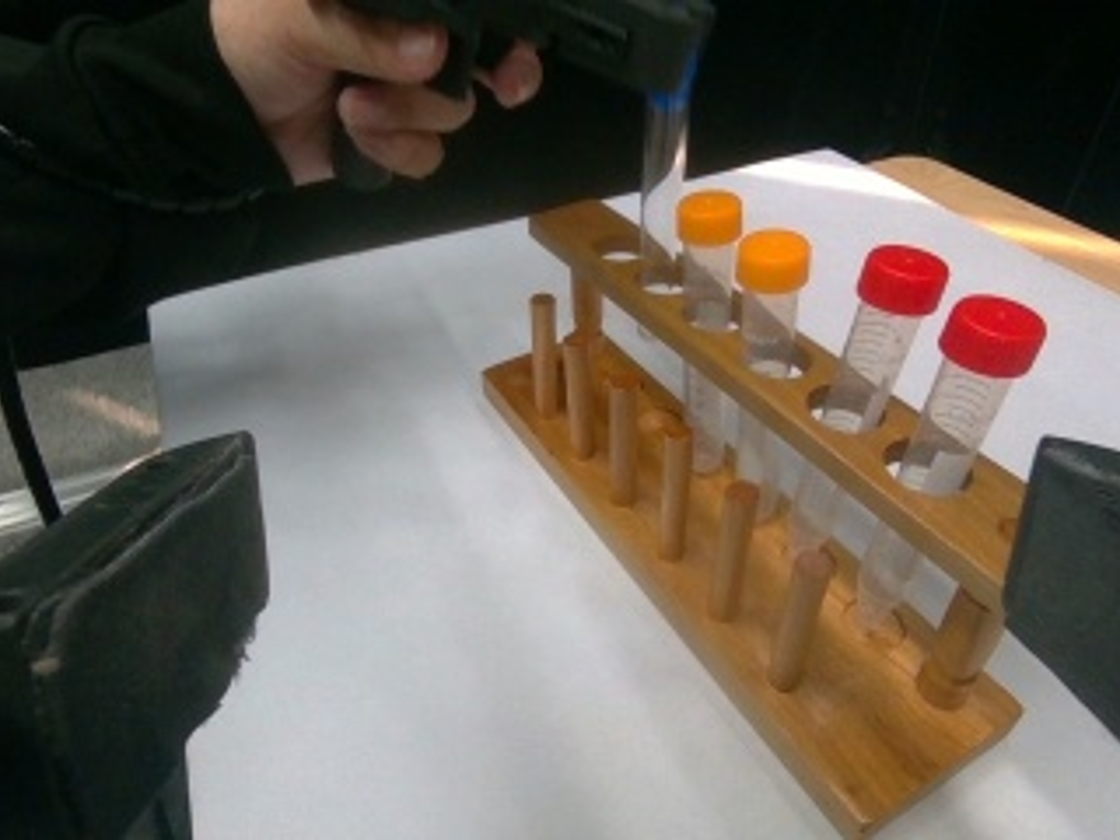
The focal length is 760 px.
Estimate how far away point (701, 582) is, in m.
0.27
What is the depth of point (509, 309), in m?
0.43
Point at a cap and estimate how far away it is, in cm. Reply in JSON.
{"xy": [992, 341], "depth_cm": 17.3}
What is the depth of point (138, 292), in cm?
32.7
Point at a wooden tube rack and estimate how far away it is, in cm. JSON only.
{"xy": [887, 708], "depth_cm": 22.7}
